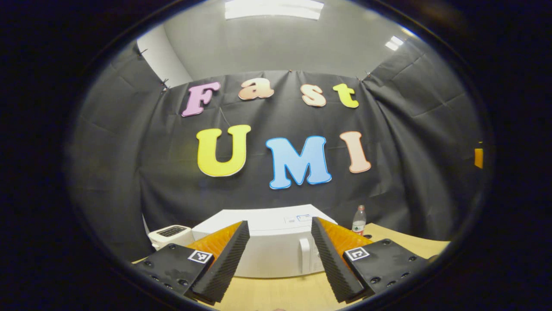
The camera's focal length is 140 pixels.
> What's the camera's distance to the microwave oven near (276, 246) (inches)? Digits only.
11.9
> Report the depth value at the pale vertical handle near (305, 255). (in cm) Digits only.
27.6
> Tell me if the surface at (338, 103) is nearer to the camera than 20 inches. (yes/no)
no
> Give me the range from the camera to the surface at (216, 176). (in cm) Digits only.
69.4
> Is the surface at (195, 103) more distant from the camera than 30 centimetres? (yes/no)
yes
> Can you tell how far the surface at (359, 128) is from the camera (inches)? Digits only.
34.8
